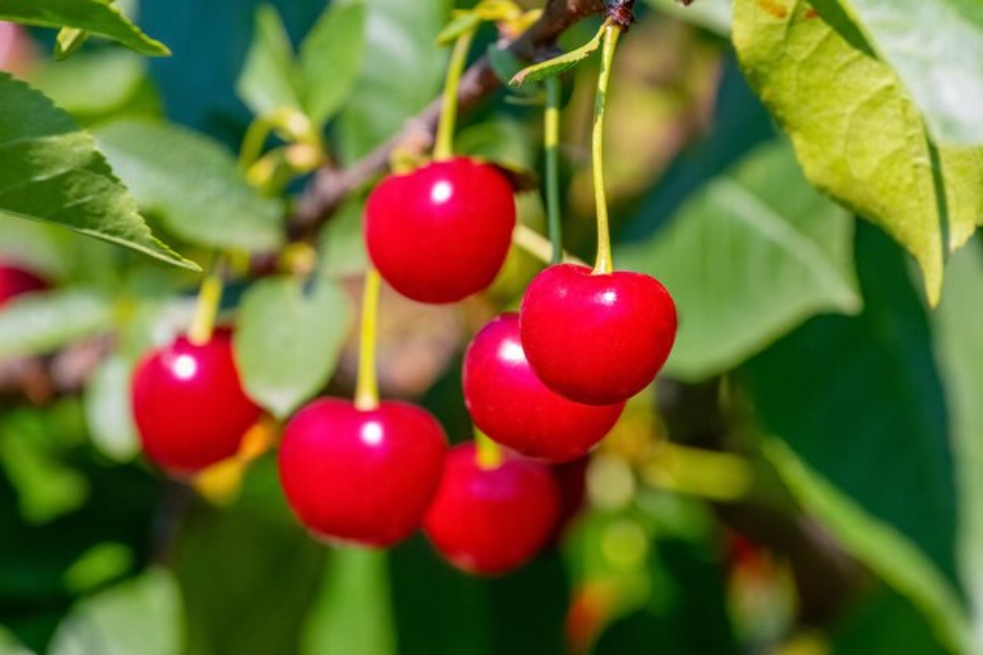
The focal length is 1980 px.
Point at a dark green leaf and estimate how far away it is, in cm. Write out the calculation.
Position in the image: (749, 261)
Edge pixels: (668, 371), (815, 192)
Apparent span = √((815 − 668)² + (371 − 192)²) = 232 px
Physical span ≈ 3.8 cm
Depth = focal length × physical span ÷ apparent span = 1980 × 3.8 ÷ 232 = 32.4 cm
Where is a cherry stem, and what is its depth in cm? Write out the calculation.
Position in the image: (600, 154)
Edge pixels: (600, 274), (610, 22)
Apparent span = √((610 − 600)² + (274 − 22)²) = 252 px
Physical span ≈ 2.6 cm
Depth = focal length × physical span ÷ apparent span = 1980 × 2.6 ÷ 252 = 20.4 cm
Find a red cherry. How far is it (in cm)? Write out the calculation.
Position in the image: (361, 470)
Edge pixels: (280, 473), (442, 467)
Apparent span = √((442 − 280)² + (473 − 467)²) = 162 px
Physical span ≈ 2.1 cm
Depth = focal length × physical span ÷ apparent span = 1980 × 2.1 ÷ 162 = 25.7 cm
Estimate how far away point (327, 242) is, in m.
0.28
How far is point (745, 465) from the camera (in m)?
0.41
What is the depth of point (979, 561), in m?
0.32
